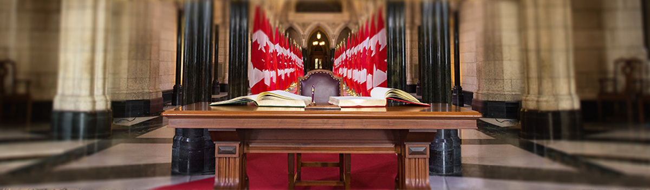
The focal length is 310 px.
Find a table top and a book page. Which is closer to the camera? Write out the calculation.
Table top: pixel (322, 112), depth ≈ 209.6 cm
Book page: pixel (282, 99), depth ≈ 236.0 cm
Comparison: 209.6 < 236.0
Answer: table top
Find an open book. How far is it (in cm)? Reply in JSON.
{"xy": [375, 99], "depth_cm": 235.3}
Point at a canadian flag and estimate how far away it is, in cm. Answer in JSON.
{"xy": [258, 56], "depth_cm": 428.1}
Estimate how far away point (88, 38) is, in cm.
235.5
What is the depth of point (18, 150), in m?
2.204
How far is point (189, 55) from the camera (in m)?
3.726
